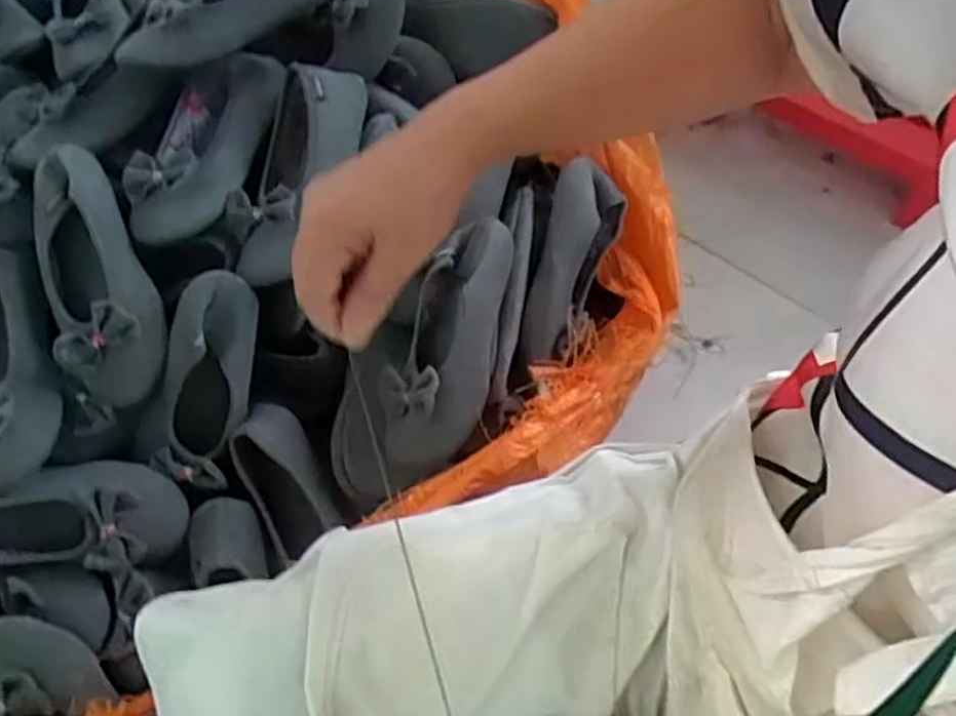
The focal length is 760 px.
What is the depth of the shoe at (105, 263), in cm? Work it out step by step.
Opposite edges: (77, 145), (121, 409)
True size across the view ≈ 24.6 cm
Apparent size = √((121 - 77)² + (409 - 145)²) = 268 px
Distance from the camera = focal length × true size / apparent size = 760 × 24.6 / 268 = 69.8 cm
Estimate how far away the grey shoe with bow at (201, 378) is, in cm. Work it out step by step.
Opposite edges: (235, 273), (184, 469)
True size across the view ≈ 18.7 cm
Apparent size = √((235 - 184)² + (469 - 273)²) = 203 px
Distance from the camera = focal length × true size / apparent size = 760 × 18.7 / 203 = 70.0 cm
